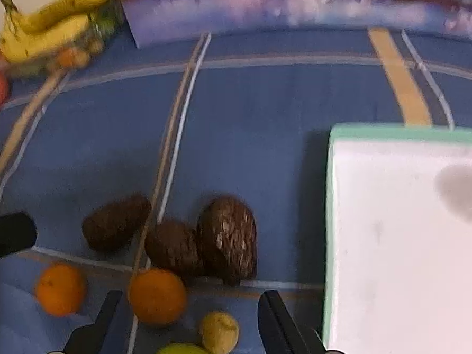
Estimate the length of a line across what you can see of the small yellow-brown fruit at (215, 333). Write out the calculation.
True size ≈ 2.3 cm
Endpoints: (199, 332), (238, 335)
Size in pixels = sqrt((238 - 199)^2 + (335 - 332)^2) = 39 px
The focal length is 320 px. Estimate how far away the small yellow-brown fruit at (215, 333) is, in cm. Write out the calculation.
Depth = focal length * true size / size in pixels = 320 * 2.3 / 39 = 18.9 cm
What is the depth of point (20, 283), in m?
0.253
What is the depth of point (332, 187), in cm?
18.7
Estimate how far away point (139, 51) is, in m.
0.381
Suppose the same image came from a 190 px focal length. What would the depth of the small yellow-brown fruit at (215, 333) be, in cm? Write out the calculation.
Depth = focal length * true size / size in pixels = 190 * 2.3 / 39 = 11.2 cm
